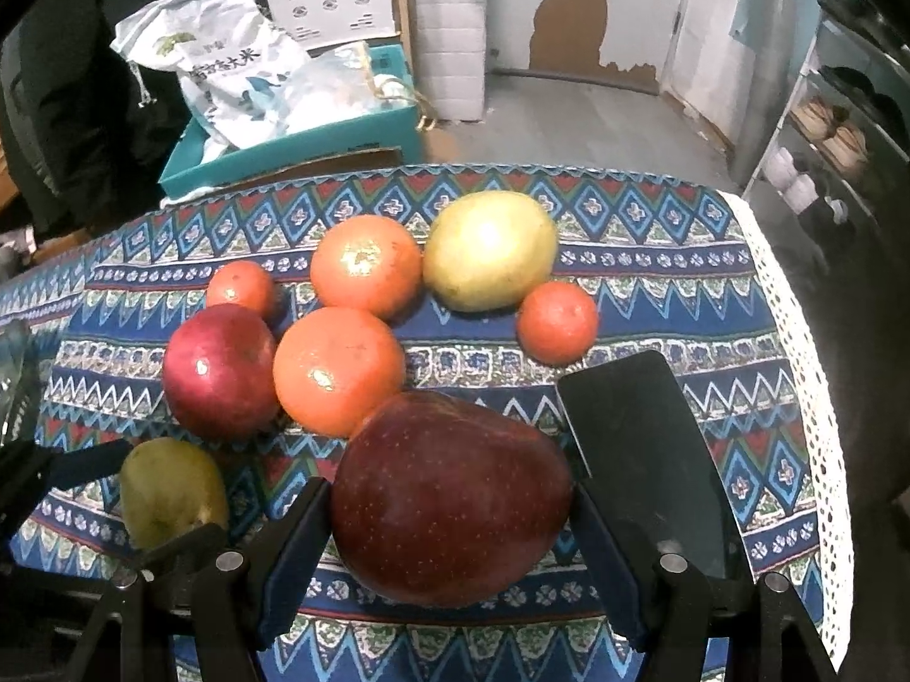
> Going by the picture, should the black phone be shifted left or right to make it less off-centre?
left
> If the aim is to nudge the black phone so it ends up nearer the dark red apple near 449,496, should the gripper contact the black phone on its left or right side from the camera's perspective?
right
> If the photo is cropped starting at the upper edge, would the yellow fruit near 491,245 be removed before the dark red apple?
yes
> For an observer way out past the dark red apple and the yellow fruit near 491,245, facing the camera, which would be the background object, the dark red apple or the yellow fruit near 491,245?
the dark red apple
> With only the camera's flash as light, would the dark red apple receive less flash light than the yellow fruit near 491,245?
no
